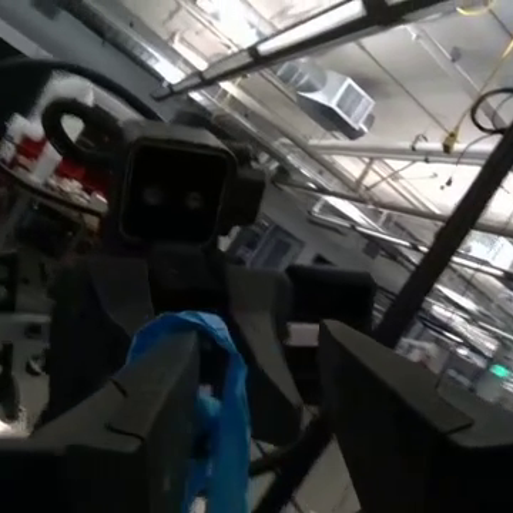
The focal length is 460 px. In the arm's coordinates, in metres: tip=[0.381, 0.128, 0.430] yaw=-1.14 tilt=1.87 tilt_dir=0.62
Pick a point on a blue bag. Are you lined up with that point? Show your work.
Blue bag: at (218, 472)
Going straight down, the gripper lands at: (232, 390)
Gap right in the picture: about 0.005 m (measured in the arm's xy plane; from this camera angle, the point appears left of the landing spot)
Gap up in the picture: about -0.008 m
Picture right, in the arm's axes = (cos(yaw), sin(yaw)) = (cos(-1.14), sin(-1.14)) = (0.418, -0.909)
Picture up, in the arm's axes = (-sin(yaw), cos(yaw)) = (0.909, 0.418)
Move = gap right * picture right + gap up * picture up = 0.005 * (0.418, -0.909) + (-0.008) * (0.909, 0.418) = (-0.005, -0.008) m
Target = tip + move = (0.381, 0.128) + (-0.005, -0.008) = (0.376, 0.120) m
Distance to move = sqrt((-0.005)^2 + (-0.008)^2) = 0.009 m
Lined up (within 0.02 m)? 0.009 < 0.02, so yes
